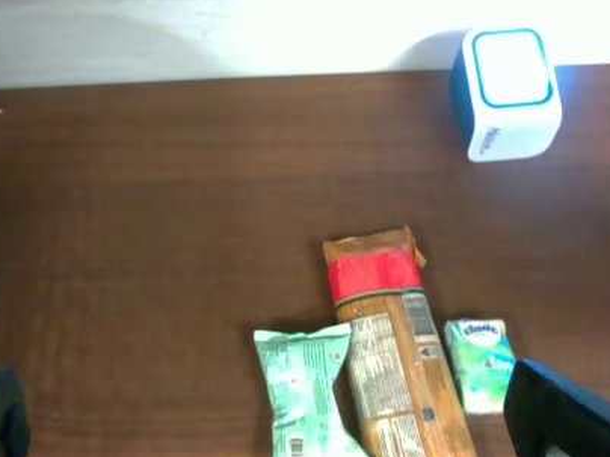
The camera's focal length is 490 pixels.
Is the gripper going to be short of the green packet at (476, 338) even after moving 54 cm in the direction it points? Return a boolean.
false
gripper to the green packet at (476, 338): go left or go right?
right
